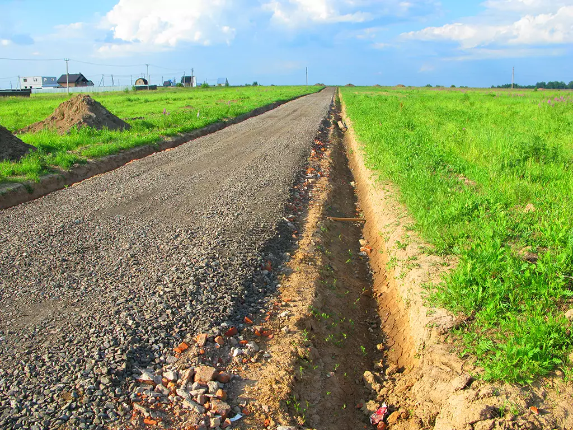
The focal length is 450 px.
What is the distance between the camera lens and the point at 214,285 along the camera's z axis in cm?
469

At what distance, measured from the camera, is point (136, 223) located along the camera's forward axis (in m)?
6.57

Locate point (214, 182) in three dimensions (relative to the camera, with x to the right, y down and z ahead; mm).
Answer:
(-1466, -651, 9016)

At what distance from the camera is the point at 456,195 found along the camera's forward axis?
256 inches

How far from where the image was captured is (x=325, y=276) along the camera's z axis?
5715mm

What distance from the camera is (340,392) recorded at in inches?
153

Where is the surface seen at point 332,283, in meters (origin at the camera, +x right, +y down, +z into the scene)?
(0.59, 0.87, 5.66)

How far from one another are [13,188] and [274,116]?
53.0 ft

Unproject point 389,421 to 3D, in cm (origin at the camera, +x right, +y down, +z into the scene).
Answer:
(84, 167, 361)

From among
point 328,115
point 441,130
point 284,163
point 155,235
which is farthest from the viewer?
point 328,115

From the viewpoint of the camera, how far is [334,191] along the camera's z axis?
978 centimetres

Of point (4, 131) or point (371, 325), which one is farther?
point (4, 131)

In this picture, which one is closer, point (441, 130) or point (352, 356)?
point (352, 356)

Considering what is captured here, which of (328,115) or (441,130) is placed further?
(328,115)

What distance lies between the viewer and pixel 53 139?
13.4 meters

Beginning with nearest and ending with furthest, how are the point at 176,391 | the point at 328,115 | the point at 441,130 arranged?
1. the point at 176,391
2. the point at 441,130
3. the point at 328,115

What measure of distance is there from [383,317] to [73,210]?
5113 mm

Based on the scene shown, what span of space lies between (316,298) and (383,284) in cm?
135

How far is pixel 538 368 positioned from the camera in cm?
323

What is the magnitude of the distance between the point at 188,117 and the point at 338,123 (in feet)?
23.6

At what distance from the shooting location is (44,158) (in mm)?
10703

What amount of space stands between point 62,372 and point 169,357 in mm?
778

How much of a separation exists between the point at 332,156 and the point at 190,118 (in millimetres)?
9475
